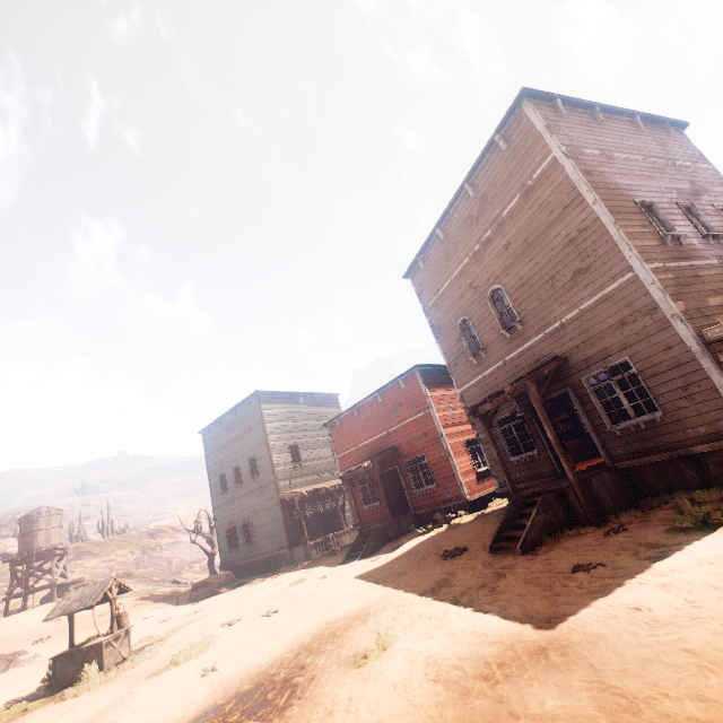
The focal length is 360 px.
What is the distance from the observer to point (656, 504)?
8391 mm

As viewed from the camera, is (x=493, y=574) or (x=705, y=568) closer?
(x=705, y=568)

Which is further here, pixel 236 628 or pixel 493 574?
pixel 236 628

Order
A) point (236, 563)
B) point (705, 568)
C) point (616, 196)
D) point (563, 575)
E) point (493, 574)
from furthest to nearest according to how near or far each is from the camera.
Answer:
point (236, 563) > point (616, 196) > point (493, 574) > point (563, 575) > point (705, 568)

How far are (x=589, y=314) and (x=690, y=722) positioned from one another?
880 cm

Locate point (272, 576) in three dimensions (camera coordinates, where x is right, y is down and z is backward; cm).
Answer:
(-454, 1101, -1850)

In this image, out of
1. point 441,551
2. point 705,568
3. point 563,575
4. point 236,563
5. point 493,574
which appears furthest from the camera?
point 236,563

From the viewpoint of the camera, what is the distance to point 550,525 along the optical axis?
8555 millimetres

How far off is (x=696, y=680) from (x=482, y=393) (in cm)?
1104

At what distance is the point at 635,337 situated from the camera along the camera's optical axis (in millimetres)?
8688

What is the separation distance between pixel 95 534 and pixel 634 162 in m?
82.6

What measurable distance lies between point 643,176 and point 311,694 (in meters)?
14.6

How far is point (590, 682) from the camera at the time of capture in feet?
11.1

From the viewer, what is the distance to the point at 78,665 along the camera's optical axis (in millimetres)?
10188

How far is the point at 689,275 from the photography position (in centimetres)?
885

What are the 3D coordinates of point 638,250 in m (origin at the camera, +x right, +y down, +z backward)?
(6.62, -2.65, -8.62)

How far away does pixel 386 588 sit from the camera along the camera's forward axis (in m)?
9.02

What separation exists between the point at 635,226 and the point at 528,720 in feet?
34.1

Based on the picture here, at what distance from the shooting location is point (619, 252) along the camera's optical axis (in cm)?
874

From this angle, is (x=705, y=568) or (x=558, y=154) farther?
(x=558, y=154)

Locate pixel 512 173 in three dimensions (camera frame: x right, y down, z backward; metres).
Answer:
(4.66, -5.81, -11.17)

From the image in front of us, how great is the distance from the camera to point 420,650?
5.03 m

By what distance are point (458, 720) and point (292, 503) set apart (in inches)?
768
